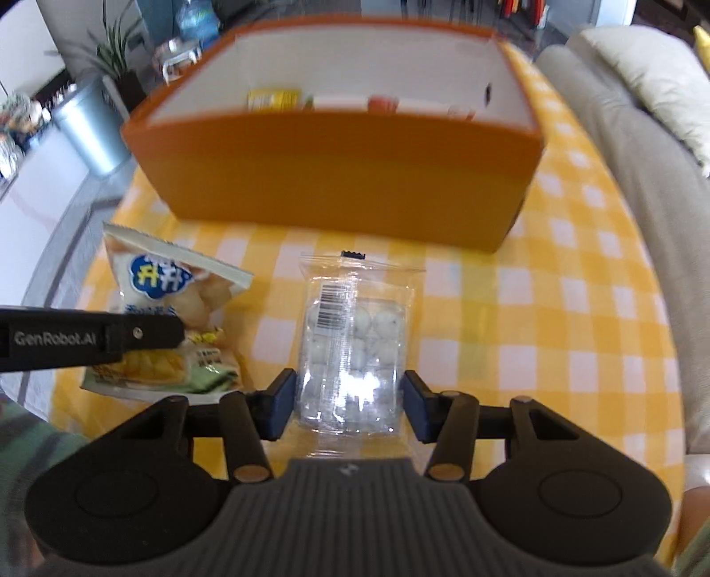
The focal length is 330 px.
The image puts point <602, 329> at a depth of 19.9 centimeters.
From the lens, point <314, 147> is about 18.1 centimeters away.
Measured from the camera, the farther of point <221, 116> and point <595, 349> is point <595, 349>.
